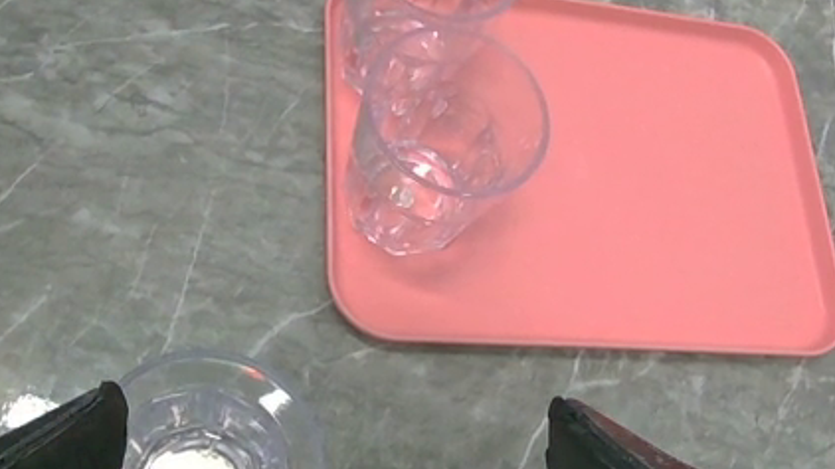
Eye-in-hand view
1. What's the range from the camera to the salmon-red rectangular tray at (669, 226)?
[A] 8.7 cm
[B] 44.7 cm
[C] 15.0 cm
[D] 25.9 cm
B
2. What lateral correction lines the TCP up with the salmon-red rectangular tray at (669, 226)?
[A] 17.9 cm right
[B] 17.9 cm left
A
